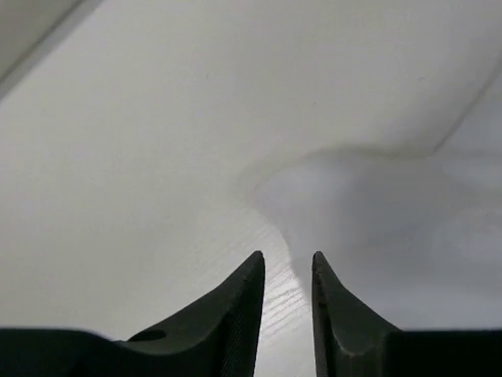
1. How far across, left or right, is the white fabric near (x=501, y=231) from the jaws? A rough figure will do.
0.14 m to the right.
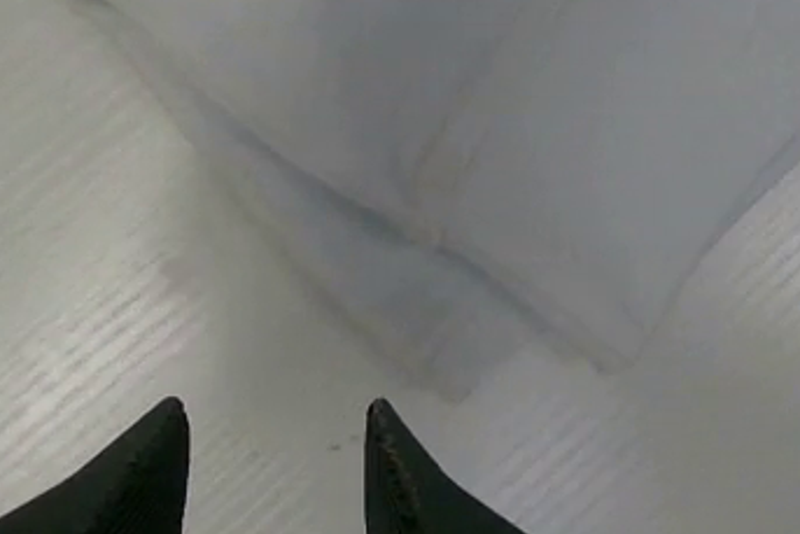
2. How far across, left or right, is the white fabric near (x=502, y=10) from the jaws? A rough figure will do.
0.06 m to the right.
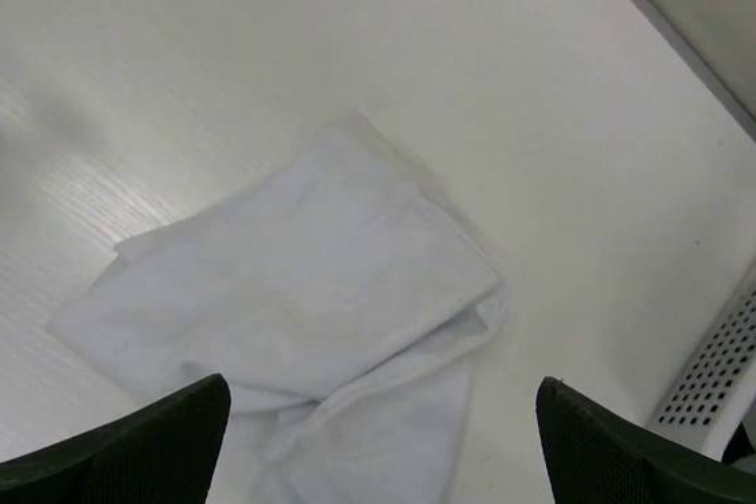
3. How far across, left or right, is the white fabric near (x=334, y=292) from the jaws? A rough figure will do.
0.04 m to the left.
